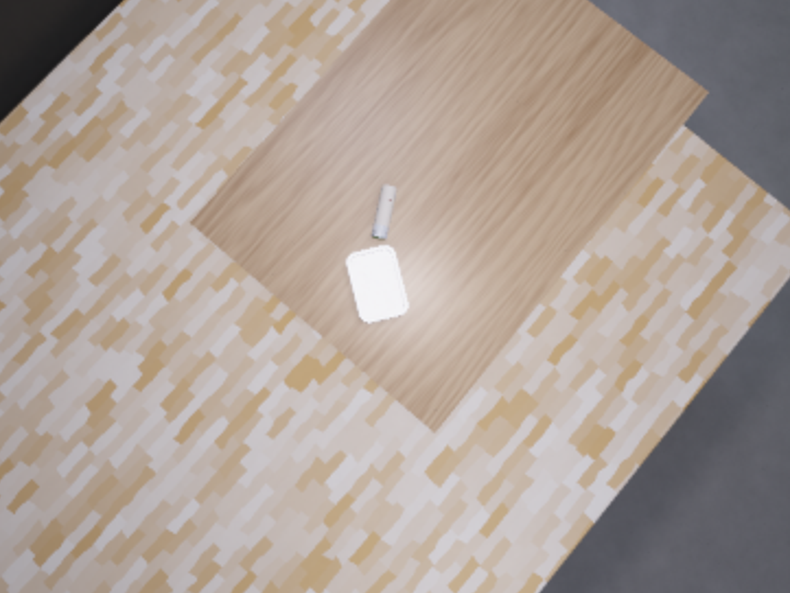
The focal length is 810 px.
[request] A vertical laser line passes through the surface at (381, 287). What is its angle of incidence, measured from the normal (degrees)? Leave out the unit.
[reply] 0
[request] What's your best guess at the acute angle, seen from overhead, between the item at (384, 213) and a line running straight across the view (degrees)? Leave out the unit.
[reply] 78
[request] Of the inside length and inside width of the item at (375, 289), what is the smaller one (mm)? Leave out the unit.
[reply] 55
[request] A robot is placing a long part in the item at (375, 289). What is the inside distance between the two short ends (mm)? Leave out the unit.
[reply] 84
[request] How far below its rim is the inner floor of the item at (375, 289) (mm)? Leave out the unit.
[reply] 8
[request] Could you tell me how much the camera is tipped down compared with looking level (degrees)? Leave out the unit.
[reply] 84
